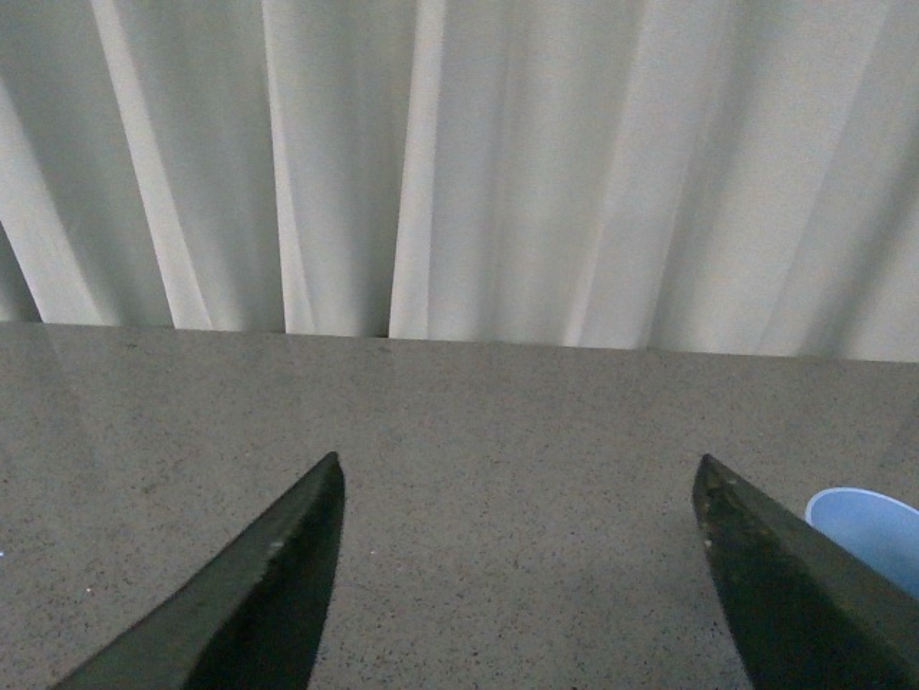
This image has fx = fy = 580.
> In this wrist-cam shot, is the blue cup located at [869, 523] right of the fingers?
Yes
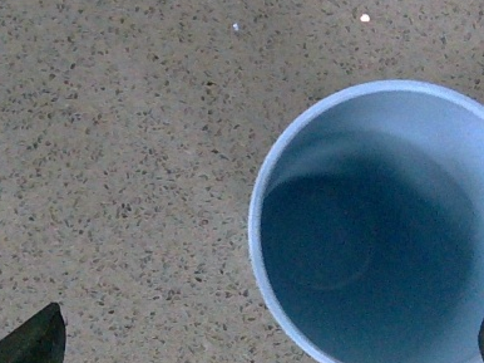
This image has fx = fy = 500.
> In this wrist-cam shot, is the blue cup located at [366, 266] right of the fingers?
Yes
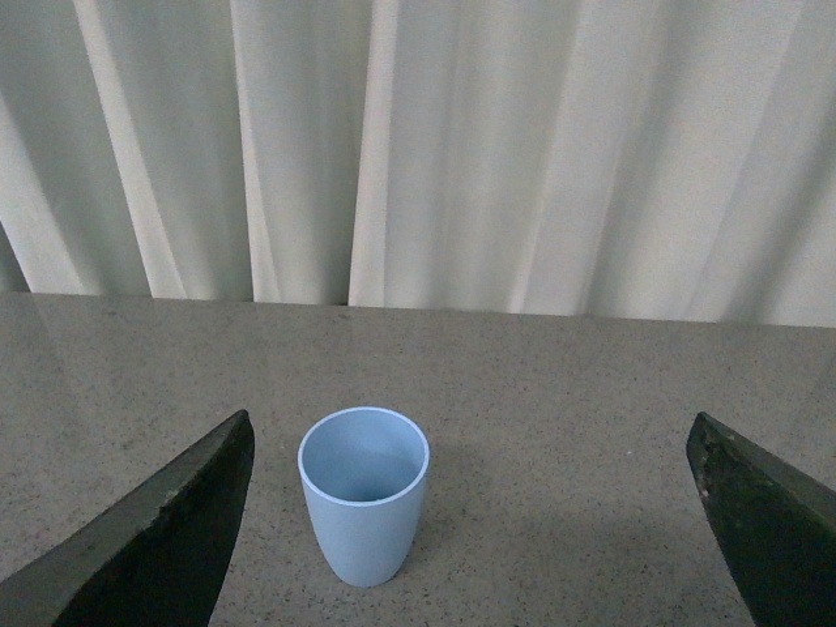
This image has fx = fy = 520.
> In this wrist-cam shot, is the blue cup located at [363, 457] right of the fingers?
No
